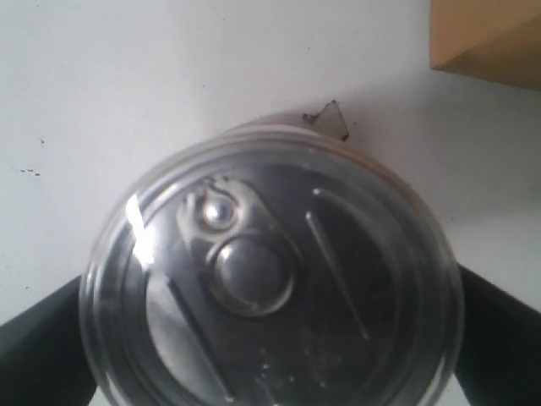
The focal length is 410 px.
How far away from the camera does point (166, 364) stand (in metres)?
0.085

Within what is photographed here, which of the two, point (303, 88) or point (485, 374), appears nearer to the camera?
point (485, 374)

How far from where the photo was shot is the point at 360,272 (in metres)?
0.082

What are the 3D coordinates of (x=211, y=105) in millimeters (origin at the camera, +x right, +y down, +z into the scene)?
(-27, -37, 198)

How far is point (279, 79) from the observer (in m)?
0.195

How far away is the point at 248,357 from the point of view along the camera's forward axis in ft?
0.278

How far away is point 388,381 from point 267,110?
5.41 inches

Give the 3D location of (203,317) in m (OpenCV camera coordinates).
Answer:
(-0.013, 0.027, 0.083)

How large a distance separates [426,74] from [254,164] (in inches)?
5.69

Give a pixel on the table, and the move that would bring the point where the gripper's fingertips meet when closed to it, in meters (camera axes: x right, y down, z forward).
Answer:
[127, 77], offset (-0.068, -0.082, 0.077)

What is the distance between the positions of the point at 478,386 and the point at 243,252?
65 mm

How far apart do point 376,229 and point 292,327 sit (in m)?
0.026

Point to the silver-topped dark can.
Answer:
(271, 280)

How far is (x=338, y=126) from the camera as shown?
198 millimetres

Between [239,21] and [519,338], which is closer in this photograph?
[519,338]

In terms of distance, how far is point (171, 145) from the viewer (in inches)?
7.89

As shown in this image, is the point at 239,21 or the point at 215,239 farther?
the point at 239,21

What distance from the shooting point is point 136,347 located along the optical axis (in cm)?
8.5

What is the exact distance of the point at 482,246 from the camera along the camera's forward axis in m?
0.203
